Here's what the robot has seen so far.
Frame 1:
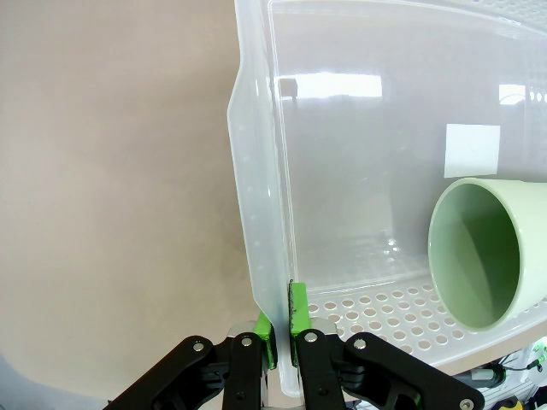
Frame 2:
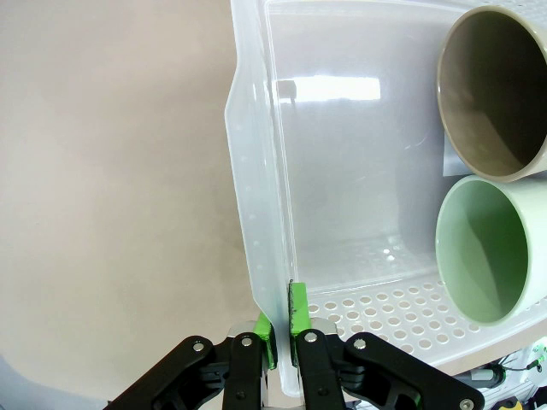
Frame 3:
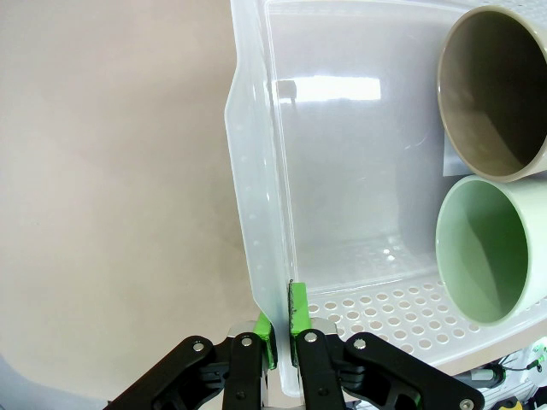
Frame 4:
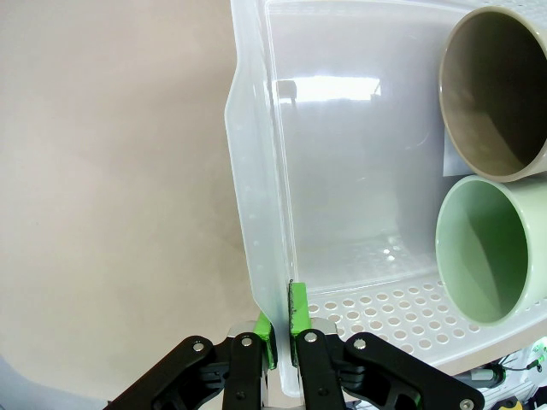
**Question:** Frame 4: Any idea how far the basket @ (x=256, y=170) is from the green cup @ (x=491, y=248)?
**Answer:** 18.8 cm.

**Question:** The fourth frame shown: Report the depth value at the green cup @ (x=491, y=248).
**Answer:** 18.5 cm.

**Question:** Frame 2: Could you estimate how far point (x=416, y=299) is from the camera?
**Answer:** 20.0 cm.

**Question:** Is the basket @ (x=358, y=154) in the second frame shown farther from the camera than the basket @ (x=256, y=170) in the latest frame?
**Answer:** Yes.

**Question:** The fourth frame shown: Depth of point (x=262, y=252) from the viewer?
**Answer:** 10.9 cm.

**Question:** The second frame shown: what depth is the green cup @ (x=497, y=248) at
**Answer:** 17.5 cm.

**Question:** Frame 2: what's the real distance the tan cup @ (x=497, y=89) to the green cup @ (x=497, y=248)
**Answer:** 11.0 cm.

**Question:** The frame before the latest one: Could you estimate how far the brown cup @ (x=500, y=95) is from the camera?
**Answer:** 16.4 cm.

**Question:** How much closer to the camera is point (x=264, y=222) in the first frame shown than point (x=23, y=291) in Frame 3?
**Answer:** 12.4 cm.

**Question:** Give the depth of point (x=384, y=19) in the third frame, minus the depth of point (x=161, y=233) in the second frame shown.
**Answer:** -4.5 cm.

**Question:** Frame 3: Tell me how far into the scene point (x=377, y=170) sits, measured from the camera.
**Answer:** 19.5 cm.

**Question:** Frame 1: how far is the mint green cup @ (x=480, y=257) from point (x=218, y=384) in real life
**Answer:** 19.0 cm.

